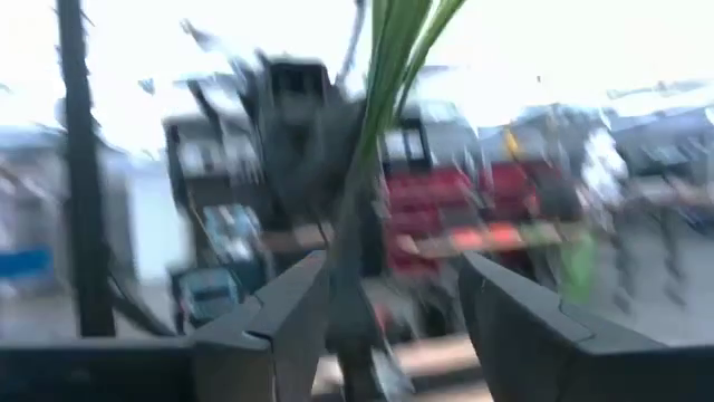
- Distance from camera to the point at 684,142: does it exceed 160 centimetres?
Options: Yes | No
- Yes
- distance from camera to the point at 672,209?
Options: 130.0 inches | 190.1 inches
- 130.0 inches
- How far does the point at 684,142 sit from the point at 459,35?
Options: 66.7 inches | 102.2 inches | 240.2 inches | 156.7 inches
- 102.2 inches
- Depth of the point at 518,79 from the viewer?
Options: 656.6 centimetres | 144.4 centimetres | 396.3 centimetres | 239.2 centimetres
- 396.3 centimetres
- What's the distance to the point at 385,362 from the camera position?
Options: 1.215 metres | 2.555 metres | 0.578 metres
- 0.578 metres
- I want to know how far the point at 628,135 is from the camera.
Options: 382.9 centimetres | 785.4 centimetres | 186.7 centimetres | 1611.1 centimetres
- 382.9 centimetres
